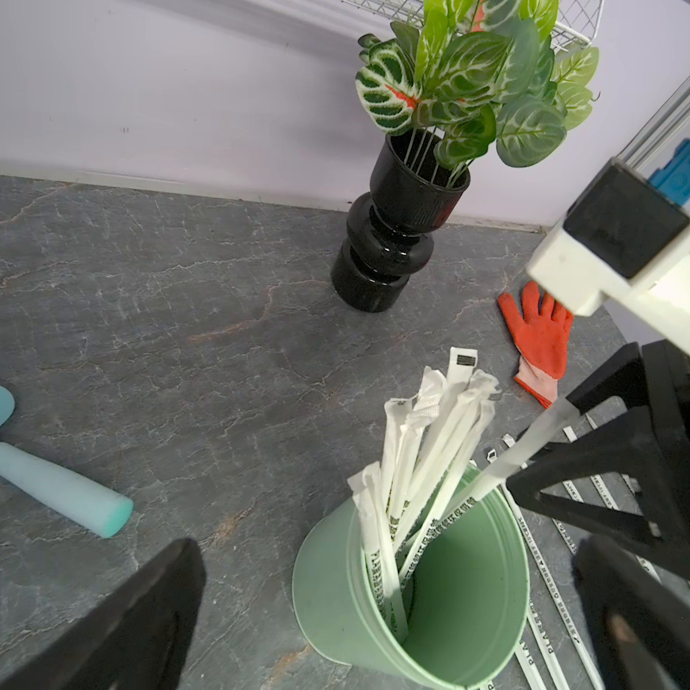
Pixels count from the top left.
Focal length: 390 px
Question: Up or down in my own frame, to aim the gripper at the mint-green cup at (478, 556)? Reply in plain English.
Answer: In the gripper's own frame, pointing straight at the mint-green cup at (478, 556) requires the gripper to move down.

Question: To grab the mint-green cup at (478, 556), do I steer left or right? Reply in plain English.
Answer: My answer: right.

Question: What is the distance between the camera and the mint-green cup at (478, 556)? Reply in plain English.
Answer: The camera is 24.7 cm from the mint-green cup at (478, 556).

